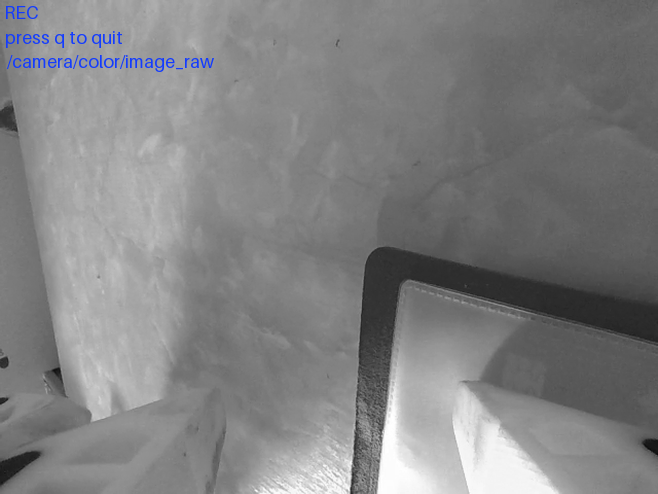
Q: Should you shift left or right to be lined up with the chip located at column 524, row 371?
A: right
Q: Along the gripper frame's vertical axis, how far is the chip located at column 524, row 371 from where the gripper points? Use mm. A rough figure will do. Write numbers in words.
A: eleven millimetres up
